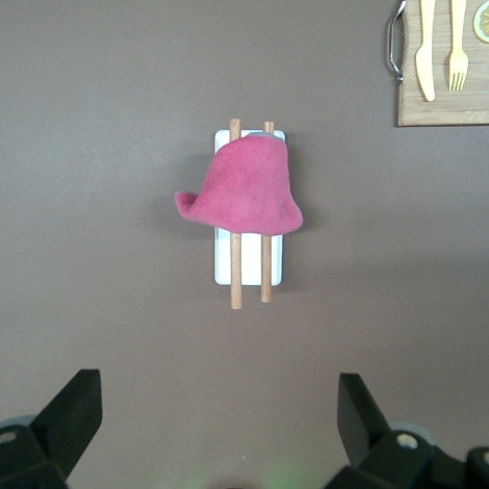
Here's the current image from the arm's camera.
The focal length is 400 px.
the crimson-pink cloth near (246, 197) width, estimated	4 inches.
camera range to the wooden stick near (234, 125)	20 inches.
the crimson-pink cloth near (246, 197) span	6 inches.
real distance the wooden stick near (234, 125) to the crimson-pink cloth near (246, 197)	4 inches.
